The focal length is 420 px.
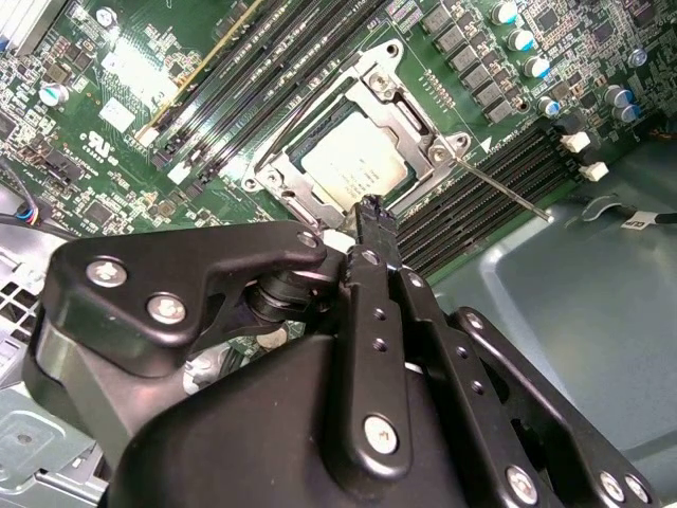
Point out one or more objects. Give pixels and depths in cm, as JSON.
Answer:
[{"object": "thin metal lever rod", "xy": [497, 185], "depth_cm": 21.5}, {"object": "cpu", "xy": [354, 163], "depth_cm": 20.5}]

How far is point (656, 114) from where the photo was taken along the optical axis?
203 mm

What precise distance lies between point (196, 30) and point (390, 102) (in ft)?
0.301

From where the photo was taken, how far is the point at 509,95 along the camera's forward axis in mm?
197

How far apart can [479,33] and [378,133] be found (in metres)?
0.061

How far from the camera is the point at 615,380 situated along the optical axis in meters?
0.152

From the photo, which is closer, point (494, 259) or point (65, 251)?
point (65, 251)

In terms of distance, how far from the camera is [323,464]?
0.063 m

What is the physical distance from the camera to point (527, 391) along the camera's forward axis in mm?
99

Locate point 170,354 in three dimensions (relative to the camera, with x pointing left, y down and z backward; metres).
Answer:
(0.027, 0.017, -0.068)

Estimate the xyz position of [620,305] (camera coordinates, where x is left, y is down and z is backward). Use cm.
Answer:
(-11.6, 2.2, -17.0)

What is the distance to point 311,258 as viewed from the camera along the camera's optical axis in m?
0.109

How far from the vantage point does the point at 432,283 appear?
25.2cm

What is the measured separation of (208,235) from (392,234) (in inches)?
2.94

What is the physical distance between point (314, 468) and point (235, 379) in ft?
0.064

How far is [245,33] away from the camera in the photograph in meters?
0.179

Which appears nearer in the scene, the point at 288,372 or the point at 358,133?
the point at 288,372

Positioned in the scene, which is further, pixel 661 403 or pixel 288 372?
pixel 661 403
